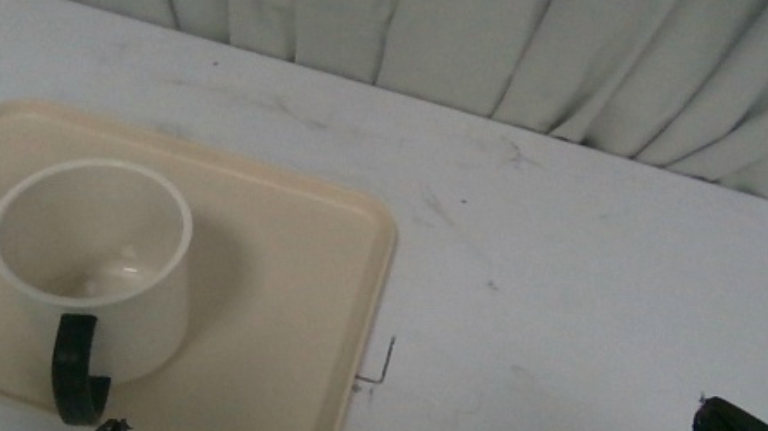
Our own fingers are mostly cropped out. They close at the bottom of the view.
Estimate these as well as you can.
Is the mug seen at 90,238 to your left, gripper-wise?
Yep.
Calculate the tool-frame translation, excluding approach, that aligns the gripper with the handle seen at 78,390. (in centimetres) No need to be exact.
12 centimetres left, 13 centimetres down.
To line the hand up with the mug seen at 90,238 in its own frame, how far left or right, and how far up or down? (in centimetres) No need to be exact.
15 centimetres left, 12 centimetres down.
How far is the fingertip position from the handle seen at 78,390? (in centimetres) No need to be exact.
23 centimetres.
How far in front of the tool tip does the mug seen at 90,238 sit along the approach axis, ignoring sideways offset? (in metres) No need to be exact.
0.28 metres.
